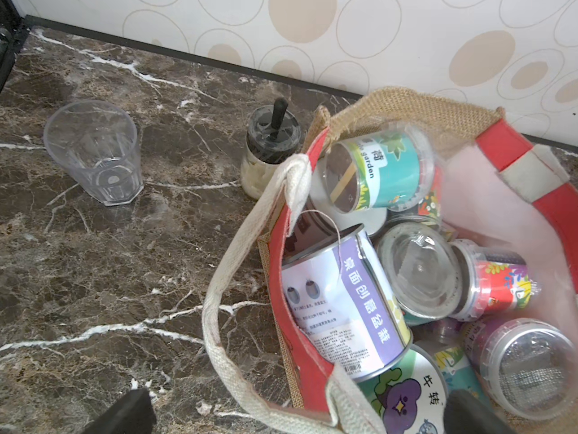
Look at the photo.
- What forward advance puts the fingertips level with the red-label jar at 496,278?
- 14.9 centimetres.
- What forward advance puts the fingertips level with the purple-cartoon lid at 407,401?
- 7.9 centimetres.
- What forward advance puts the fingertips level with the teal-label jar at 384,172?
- 15.7 centimetres.
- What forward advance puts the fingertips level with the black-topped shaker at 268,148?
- 28.1 centimetres.
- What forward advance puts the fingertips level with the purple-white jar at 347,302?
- 8.8 centimetres.
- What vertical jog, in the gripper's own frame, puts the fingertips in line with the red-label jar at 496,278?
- 5.7 centimetres down.
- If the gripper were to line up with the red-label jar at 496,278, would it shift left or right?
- Right.
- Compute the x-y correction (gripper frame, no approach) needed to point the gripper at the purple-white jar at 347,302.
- 3.0 centimetres to the right; 3.2 centimetres down.
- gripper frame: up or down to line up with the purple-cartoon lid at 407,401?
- Down.
